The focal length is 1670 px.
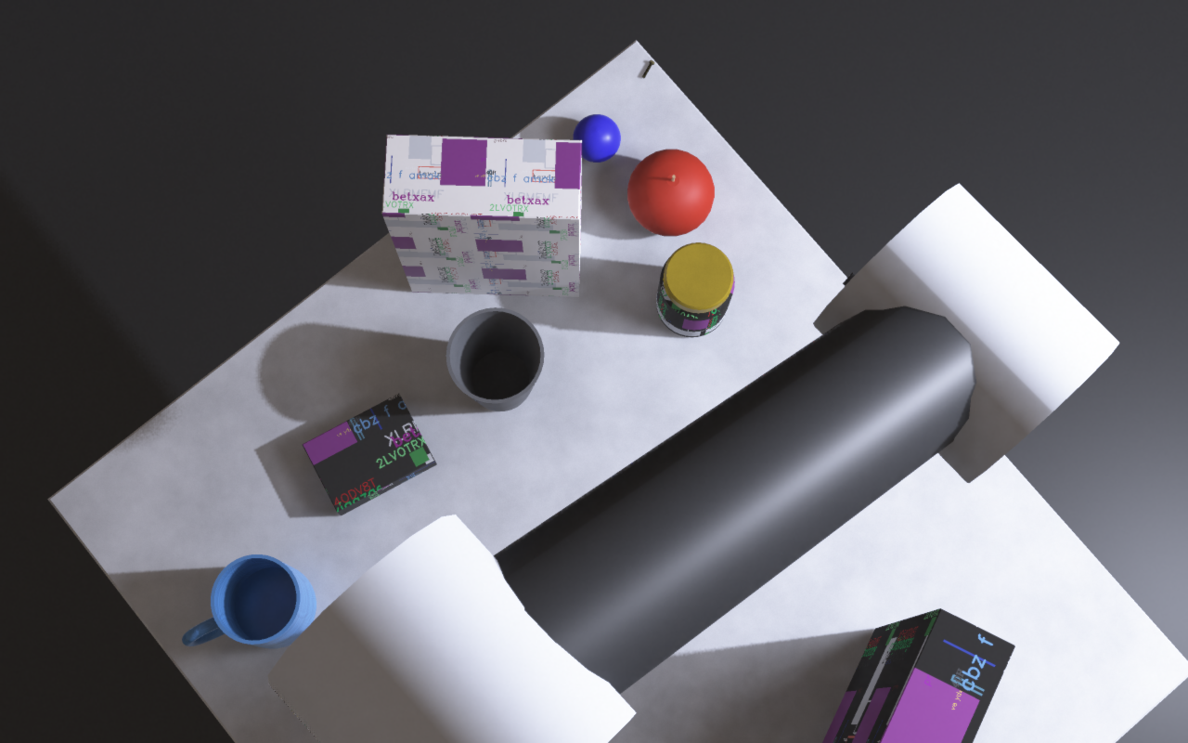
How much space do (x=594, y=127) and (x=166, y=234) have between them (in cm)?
98.8

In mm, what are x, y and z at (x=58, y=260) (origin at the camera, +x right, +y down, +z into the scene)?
(-724, -150, 2252)

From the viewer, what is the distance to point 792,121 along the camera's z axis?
7.554 feet

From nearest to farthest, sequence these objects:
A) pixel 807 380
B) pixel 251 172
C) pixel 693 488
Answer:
pixel 693 488 < pixel 807 380 < pixel 251 172

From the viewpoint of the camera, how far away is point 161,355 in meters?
2.23

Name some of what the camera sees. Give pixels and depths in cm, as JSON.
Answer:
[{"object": "box", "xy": [369, 454], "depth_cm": 141.7}, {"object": "jar", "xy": [695, 290], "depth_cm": 137.6}]

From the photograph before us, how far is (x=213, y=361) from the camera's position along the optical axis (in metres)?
2.23

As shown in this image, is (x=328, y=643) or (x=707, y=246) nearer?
(x=328, y=643)

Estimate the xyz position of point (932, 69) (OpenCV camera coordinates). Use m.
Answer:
(0.471, -0.421, 2.320)

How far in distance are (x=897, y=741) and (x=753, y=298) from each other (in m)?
0.47

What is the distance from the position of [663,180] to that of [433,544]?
793 millimetres

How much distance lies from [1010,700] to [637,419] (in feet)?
1.30

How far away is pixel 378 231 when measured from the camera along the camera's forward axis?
7.429 feet

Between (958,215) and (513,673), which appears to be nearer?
(513,673)

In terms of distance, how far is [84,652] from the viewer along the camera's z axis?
214.6 centimetres

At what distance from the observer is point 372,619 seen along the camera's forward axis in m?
0.66

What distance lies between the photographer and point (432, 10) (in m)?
2.33

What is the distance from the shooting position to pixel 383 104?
230.2cm
